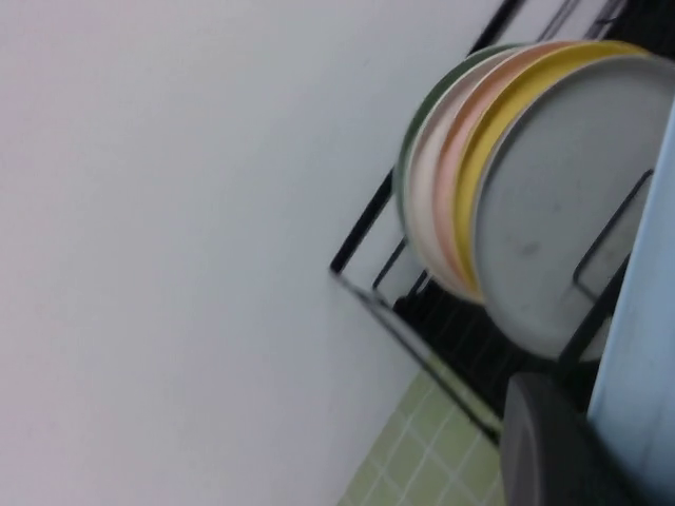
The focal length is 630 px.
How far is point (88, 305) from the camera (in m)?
0.541
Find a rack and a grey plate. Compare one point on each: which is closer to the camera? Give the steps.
Rack: at (458, 329), depth ≈ 63.2 cm
Grey plate: at (565, 163), depth ≈ 40.8 cm
Comparison: 40.8 < 63.2
Closer to the camera: grey plate
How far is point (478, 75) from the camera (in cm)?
44.3
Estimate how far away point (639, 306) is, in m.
0.104
